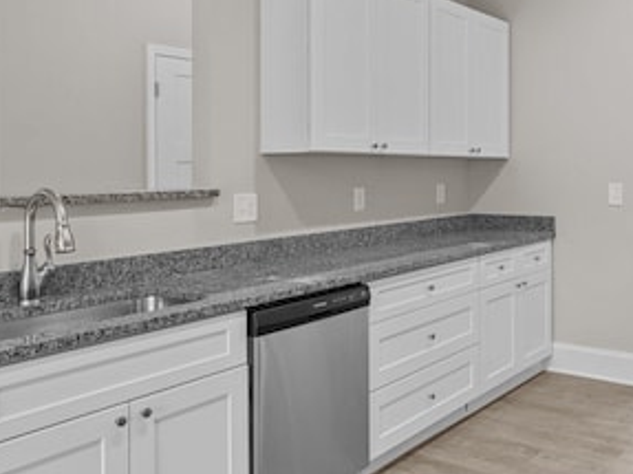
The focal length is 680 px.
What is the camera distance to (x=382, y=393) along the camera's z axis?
9.71 ft

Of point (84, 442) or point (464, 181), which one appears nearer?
point (84, 442)

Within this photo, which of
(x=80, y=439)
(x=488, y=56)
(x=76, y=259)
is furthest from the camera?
(x=488, y=56)

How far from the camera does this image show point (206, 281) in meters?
2.78

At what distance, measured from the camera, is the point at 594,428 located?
3323 millimetres

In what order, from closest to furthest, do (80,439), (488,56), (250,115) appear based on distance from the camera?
1. (80,439)
2. (250,115)
3. (488,56)

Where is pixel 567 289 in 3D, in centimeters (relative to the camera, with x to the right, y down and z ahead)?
(159, 34, 416)

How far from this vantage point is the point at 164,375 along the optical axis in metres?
2.21

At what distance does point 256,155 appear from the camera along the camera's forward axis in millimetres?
3236

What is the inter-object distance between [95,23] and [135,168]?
2.93 feet

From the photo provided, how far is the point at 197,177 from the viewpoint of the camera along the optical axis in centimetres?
314

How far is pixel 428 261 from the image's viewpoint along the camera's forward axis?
315cm

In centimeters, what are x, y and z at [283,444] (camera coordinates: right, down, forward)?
(-9, 71, 255)

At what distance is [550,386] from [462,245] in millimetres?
1116

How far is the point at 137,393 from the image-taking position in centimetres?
214

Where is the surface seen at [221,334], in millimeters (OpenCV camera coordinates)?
(-280, 301, 2346)

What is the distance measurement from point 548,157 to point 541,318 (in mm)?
1023

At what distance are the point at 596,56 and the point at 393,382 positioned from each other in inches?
93.3

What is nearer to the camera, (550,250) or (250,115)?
(250,115)

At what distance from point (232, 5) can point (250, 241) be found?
104 cm

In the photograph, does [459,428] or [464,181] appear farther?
[464,181]

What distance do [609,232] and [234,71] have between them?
7.90ft

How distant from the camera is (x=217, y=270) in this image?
307cm
